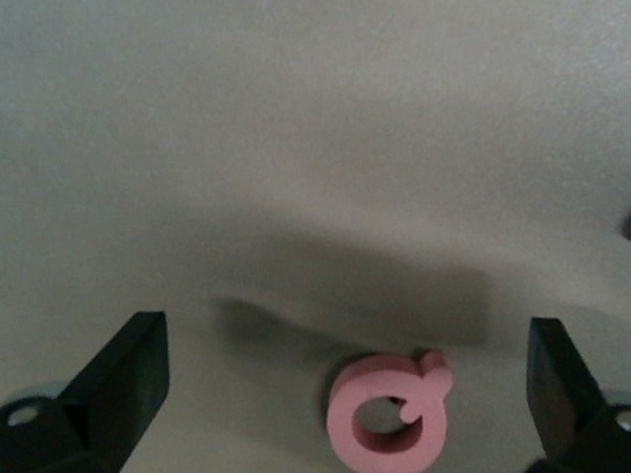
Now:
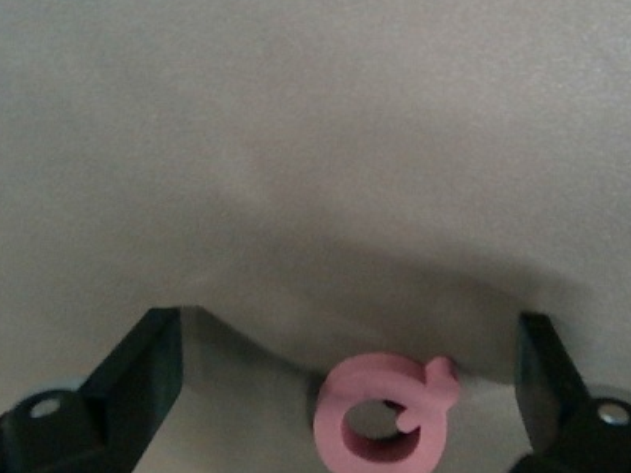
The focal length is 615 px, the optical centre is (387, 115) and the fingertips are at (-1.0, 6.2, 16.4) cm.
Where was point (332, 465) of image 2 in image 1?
[347, 460]
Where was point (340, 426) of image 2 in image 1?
[351, 423]
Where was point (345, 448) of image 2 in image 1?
[357, 443]
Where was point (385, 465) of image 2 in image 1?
[394, 456]
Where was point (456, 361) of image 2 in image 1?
[445, 352]
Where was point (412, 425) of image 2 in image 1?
[414, 416]
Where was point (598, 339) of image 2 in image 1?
[570, 315]
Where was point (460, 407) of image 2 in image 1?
[455, 392]
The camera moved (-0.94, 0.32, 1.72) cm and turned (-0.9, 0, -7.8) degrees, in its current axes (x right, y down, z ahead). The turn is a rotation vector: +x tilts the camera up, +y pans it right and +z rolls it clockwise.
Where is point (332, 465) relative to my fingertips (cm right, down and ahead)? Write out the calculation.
Same point in image 1: (347, 460)
Lens distortion: small
With the camera's turn undone = (347, 460) rotated by (0.9, 0, 7.8) degrees = (302, 439)
Parallax in x = 302 - 332 = -30 px
Pixels from centre = 302 - 387 = -85 px
Depth = (focal length * move right - pixels from centre * move ahead) / parallax = (615 * (-0.94) - (-85) * 1.72) / (-30) = (-578.1 - (-146.2)) / (-30) = -431.9 / (-30) = 14.4 cm
Right of the camera = (x - centre x) * depth / focal length = (332 - 387) * 14.4 / 615 = -1.3 cm
Down from the camera = (y - centre y) * depth / focal length = (465 - 115) * 14.4 / 615 = 8.2 cm
Offset = (right, down, depth) - fingertips = (-1.3, 8.2, 14.4) - (-1.0, 6.2, 16.4) = (-0.3, 2.0, -2.0) cm
If I closed now, would that point be between the fingertips? no
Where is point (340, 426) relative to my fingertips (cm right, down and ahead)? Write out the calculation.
Same point in image 1: (351, 423)
Lens distortion: small
With the camera's turn undone = (351, 423) rotated by (0.9, 0, 7.8) degrees = (311, 403)
Parallax in x = 311 - 340 = -29 px
Pixels from centre = 311 - 387 = -76 px
Depth = (focal length * move right - pixels from centre * move ahead) / parallax = (615 * (-0.94) - (-76) * 1.72) / (-29) = (-578.1 - (-130.72)) / (-29) = -447.38 / (-29) = 15.4 cm
Right of the camera = (x - centre x) * depth / focal length = (340 - 387) * 15.4 / 615 = -1.2 cm
Down from the camera = (y - centre y) * depth / focal length = (426 - 115) * 15.4 / 615 = 7.8 cm
Offset = (right, down, depth) - fingertips = (-1.2, 7.8, 15.4) - (-1.0, 6.2, 16.4) = (-0.2, 1.6, -1.0) cm
If I closed now, would that point be between the fingertips? maybe
